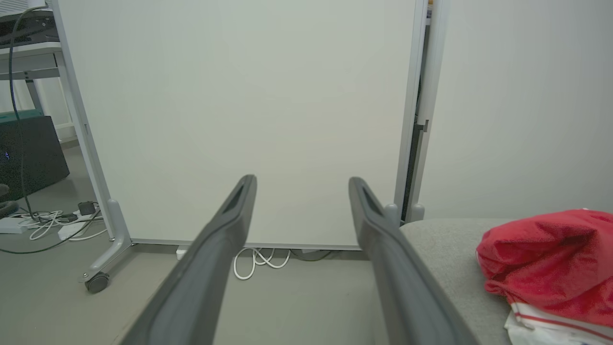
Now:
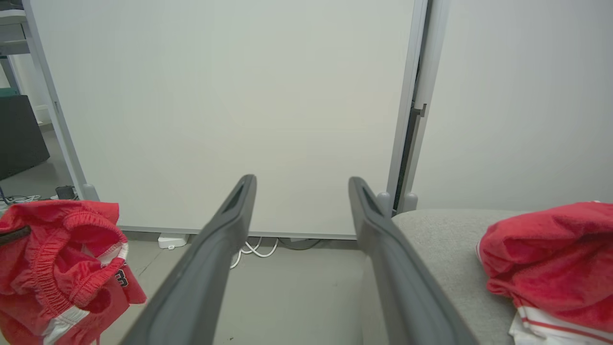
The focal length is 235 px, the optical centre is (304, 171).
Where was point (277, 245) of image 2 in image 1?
[289, 257]
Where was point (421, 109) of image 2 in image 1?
[424, 125]
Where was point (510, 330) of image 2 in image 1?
[505, 325]
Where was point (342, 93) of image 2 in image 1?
[348, 112]
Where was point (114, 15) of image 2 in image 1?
[141, 46]
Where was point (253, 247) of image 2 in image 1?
[266, 258]
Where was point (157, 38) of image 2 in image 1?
[180, 66]
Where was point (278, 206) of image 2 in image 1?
[289, 218]
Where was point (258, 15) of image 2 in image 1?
[271, 44]
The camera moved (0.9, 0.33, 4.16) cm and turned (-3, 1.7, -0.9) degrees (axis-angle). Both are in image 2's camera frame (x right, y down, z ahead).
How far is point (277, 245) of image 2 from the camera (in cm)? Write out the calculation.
Match in image 1: (289, 257)
Lens distortion: small
Corrected for the turn = (289, 257) rotated by (3, -1.7, 0.9) degrees = (281, 243)
Shift in x = 281 − 277 = 4 px, too small to triangulate
Depth ≈ 84.3 cm
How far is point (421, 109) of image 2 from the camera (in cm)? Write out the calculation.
Match in image 1: (424, 125)
Lens distortion: small
Corrected for the turn = (424, 125) rotated by (3, -1.7, 0.9) degrees = (417, 115)
Shift in y = 115 − 109 = 6 px, too small to triangulate
Depth ≈ 60.4 cm
